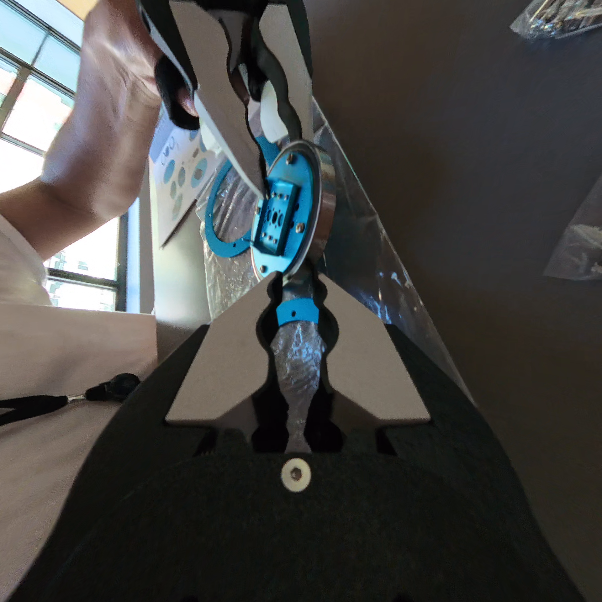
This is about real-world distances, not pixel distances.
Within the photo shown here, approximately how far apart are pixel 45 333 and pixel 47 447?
0.112 m

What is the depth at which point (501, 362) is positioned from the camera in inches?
3.89

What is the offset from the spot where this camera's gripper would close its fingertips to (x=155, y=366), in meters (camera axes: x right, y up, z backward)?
(-0.175, -0.094, -0.153)

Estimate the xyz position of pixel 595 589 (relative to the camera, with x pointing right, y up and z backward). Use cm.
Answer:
(8.8, -8.6, -7.5)

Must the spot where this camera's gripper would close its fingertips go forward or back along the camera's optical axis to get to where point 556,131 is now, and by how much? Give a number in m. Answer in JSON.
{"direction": "back", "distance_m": 0.052}

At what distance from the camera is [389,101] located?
156mm

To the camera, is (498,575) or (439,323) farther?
(439,323)

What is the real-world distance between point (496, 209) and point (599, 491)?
0.104m

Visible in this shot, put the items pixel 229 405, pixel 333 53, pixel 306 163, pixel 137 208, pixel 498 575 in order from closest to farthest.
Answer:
pixel 498 575, pixel 229 405, pixel 306 163, pixel 333 53, pixel 137 208

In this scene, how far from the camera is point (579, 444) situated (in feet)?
0.270

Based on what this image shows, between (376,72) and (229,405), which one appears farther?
(376,72)

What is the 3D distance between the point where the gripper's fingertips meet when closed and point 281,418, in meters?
0.093

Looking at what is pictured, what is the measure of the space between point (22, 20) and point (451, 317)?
5.245 metres

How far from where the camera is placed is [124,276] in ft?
6.559

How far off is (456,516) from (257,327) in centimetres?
7.1

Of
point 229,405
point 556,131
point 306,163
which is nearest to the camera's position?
point 229,405

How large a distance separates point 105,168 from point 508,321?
0.393 meters

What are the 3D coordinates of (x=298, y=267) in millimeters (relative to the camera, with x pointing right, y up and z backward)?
(-1, 19, -140)

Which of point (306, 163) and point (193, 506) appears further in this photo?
point (306, 163)

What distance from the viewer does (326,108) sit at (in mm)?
193

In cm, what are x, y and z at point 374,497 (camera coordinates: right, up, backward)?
(1.3, -3.6, -4.6)

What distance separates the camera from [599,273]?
0.085 meters

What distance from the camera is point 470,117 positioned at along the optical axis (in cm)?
12.3

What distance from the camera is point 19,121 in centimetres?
213.5

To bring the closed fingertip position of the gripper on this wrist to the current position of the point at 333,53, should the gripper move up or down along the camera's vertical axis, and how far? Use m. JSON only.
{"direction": "up", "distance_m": 0.179}

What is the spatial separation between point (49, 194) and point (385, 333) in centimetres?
42.8

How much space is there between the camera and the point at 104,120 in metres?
0.247
